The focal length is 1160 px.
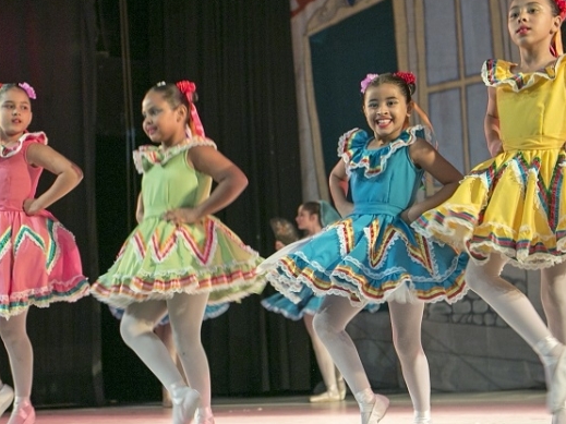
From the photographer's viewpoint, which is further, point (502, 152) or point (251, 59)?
point (251, 59)

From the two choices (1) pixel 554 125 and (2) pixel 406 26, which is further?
(2) pixel 406 26

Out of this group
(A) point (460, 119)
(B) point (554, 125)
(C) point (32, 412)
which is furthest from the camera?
(A) point (460, 119)

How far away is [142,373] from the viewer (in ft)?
27.0

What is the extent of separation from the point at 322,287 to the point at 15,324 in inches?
63.4

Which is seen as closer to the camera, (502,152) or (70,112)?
(502,152)

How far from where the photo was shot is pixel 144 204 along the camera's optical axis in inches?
167

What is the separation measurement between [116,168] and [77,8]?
3.95 feet

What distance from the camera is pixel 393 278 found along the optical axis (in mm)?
3432

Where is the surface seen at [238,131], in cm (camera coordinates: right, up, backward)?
(-30, 54, -783)

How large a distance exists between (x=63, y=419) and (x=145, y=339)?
235 cm

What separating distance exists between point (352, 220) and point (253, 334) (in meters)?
4.30

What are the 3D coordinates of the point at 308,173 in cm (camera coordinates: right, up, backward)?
(17, 25, -775)

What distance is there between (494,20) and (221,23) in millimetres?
2060

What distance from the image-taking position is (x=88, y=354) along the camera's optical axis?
7.48m

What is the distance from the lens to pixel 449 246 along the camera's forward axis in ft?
11.6

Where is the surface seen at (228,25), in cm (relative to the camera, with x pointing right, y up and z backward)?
(-37, 126, -787)

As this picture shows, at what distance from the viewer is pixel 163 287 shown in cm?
391

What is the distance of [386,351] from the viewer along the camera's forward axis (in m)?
7.38

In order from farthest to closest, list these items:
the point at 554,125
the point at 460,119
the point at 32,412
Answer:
1. the point at 460,119
2. the point at 32,412
3. the point at 554,125

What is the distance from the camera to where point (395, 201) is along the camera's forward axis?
362 centimetres

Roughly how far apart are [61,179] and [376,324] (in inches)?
131

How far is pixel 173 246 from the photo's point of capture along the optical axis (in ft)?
13.1
